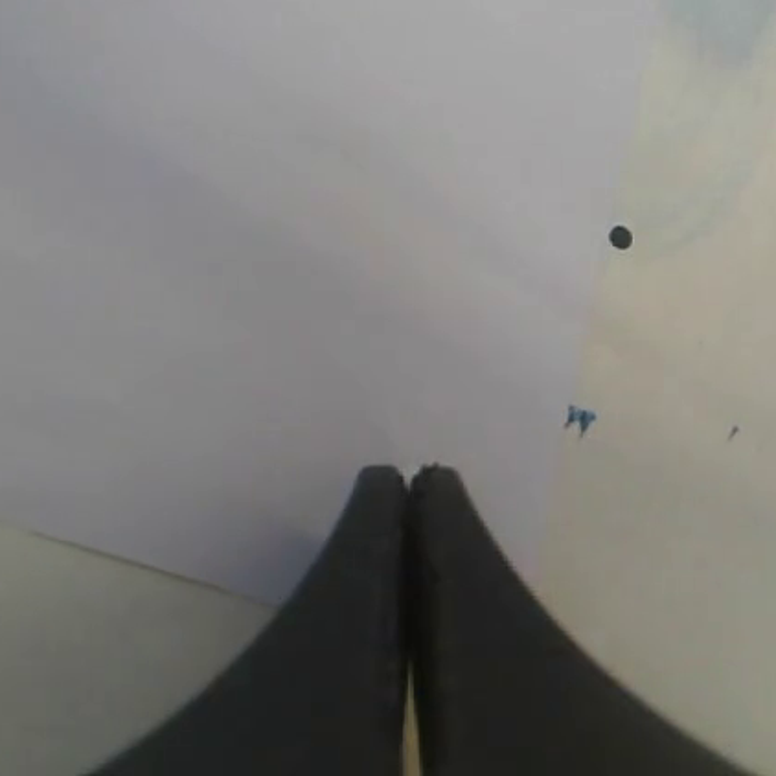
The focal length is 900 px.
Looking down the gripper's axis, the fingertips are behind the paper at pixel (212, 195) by 2.6 centimeters.
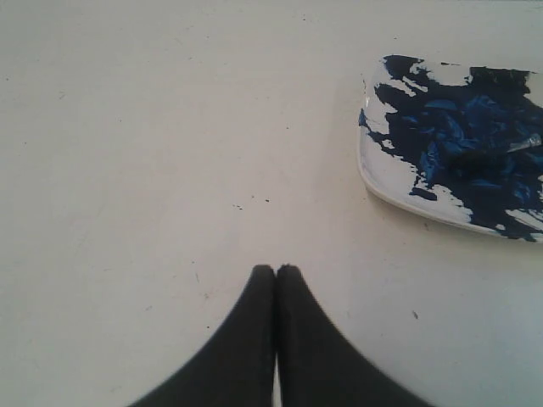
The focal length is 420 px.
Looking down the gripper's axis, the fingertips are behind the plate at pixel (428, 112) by 30.0 centimeters.
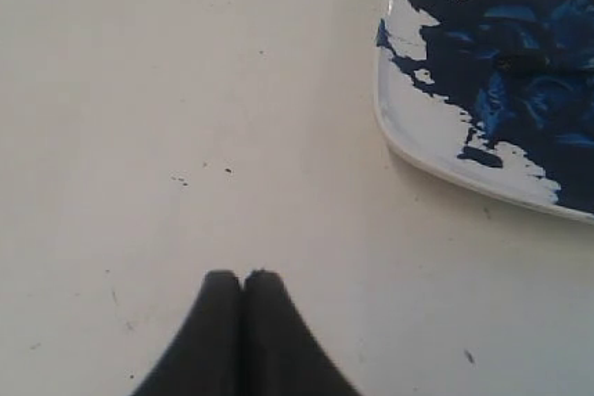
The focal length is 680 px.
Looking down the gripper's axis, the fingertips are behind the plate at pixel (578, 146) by 20.4 centimeters.
